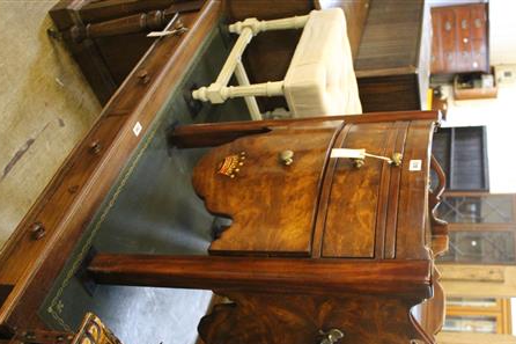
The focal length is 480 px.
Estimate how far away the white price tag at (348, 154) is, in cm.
118.3
